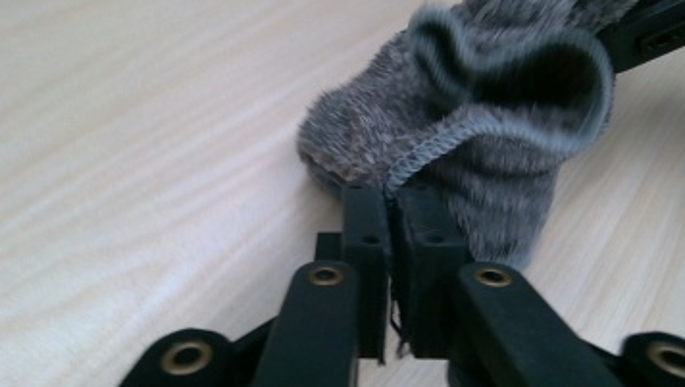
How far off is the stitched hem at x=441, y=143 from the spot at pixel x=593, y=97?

Around 2.0 inches, point to point.

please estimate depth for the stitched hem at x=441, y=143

Roughly 4.6 inches.

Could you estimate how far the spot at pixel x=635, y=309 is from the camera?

About 7.2 inches.

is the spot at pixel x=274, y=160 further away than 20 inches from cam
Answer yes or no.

No

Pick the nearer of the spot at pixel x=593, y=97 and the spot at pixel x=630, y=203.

The spot at pixel x=593, y=97, by the look of it.

